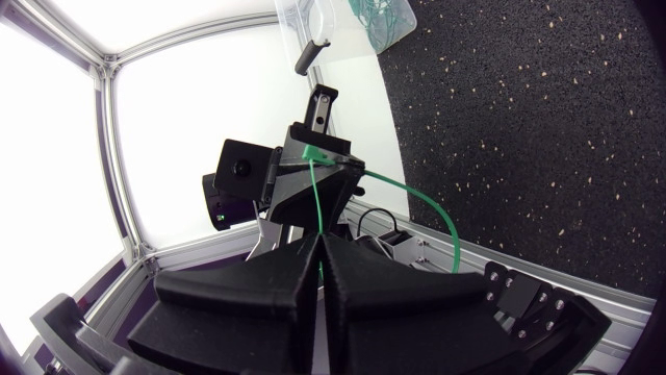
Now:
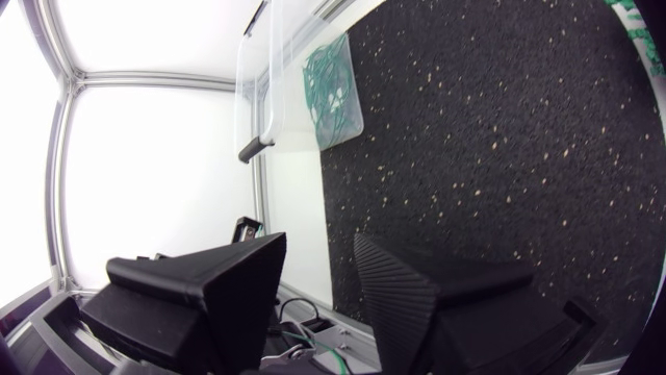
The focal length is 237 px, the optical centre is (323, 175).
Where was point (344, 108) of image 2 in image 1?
[393, 7]
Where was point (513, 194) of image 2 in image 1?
[579, 75]
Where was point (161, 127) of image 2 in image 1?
[209, 73]
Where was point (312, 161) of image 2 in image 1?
[370, 66]
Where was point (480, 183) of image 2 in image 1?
[545, 64]
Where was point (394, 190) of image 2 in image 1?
[460, 79]
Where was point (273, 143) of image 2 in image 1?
[328, 43]
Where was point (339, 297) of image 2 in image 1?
[416, 205]
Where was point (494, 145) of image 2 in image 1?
[551, 24]
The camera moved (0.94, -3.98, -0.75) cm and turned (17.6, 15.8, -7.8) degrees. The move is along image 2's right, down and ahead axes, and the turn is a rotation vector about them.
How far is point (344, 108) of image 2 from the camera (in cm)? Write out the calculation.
In image 1: (393, 7)
Lens distortion: too large to triangulate
Estimated depth ≈ 37.6 cm
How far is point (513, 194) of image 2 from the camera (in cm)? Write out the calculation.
In image 1: (579, 75)
Lens distortion: too large to triangulate
Estimated depth ≈ 19.8 cm
